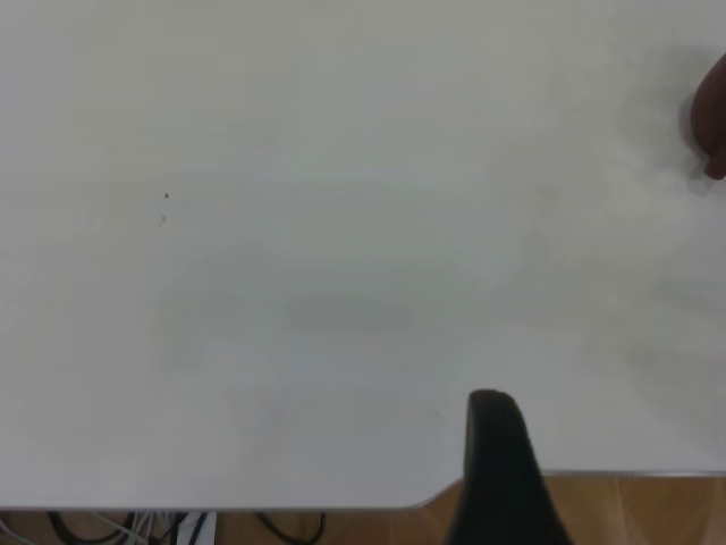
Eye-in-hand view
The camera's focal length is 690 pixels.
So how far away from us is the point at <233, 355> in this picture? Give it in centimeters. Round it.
49 cm
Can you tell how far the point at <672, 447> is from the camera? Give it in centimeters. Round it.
47 cm
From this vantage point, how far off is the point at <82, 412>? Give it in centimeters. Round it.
47 cm
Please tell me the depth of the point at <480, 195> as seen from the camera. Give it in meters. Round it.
0.56 m
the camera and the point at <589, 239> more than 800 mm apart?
no
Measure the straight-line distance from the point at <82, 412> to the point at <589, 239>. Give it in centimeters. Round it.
39 cm
